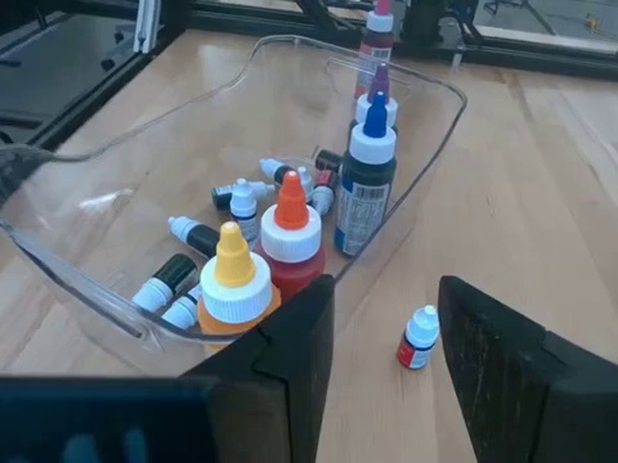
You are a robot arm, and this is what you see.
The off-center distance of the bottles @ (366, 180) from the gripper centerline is 0.1cm to the left.
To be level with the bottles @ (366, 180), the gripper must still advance 15.8cm.
